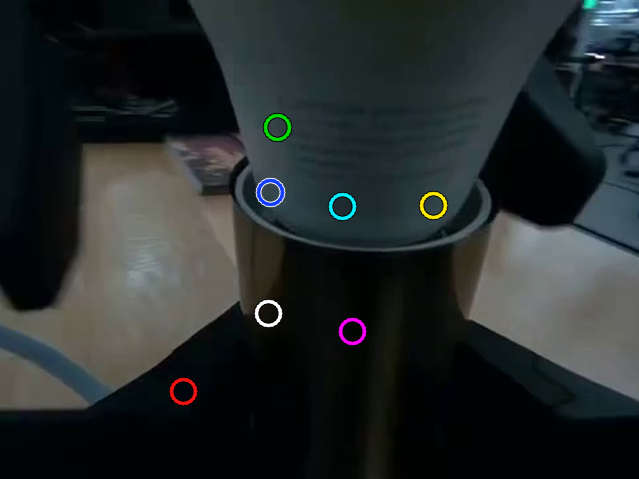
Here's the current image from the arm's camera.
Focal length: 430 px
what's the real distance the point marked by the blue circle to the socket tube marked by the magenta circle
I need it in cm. Approximately 2.4 cm
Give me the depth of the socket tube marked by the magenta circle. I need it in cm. Approximately 6.5 cm
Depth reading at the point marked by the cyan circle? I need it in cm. Approximately 5.9 cm
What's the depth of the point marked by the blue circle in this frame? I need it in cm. Approximately 6.3 cm
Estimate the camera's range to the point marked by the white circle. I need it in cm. Approximately 6.9 cm
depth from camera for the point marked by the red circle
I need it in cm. Approximately 6.1 cm
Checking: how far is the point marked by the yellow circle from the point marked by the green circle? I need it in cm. Approximately 2.4 cm
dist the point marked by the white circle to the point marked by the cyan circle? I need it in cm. Approximately 2.2 cm
